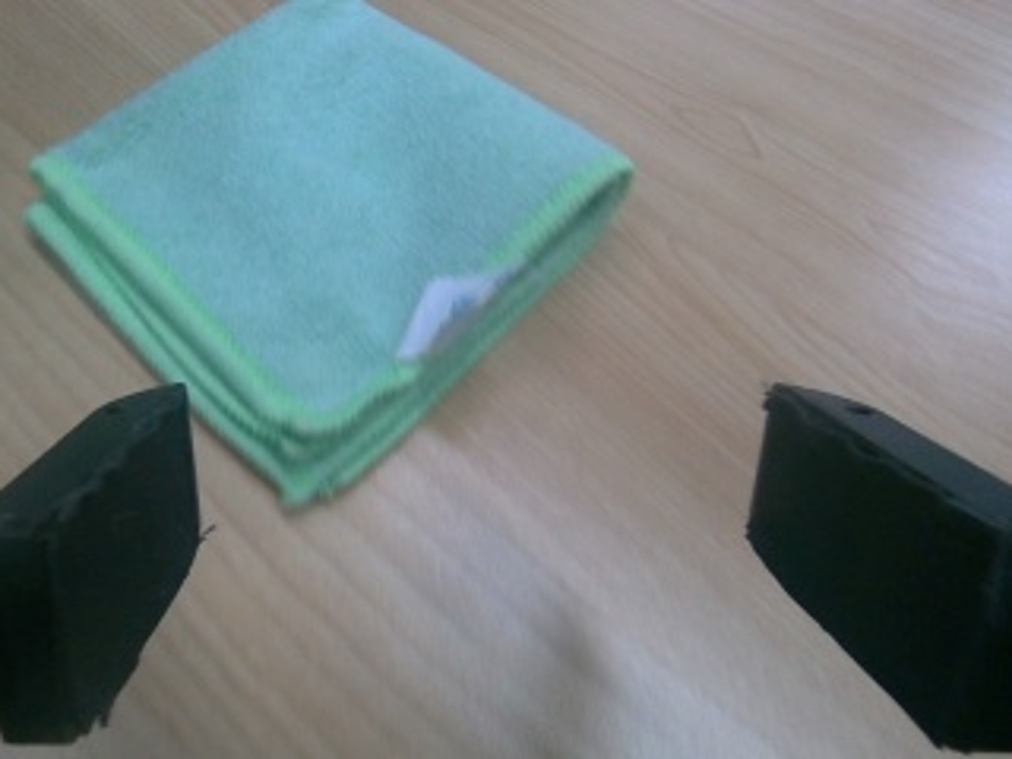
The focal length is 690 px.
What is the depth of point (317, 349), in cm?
16.6
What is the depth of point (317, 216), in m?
0.183
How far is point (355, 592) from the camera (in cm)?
15.0
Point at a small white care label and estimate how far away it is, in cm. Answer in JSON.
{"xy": [453, 298], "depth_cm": 16.6}
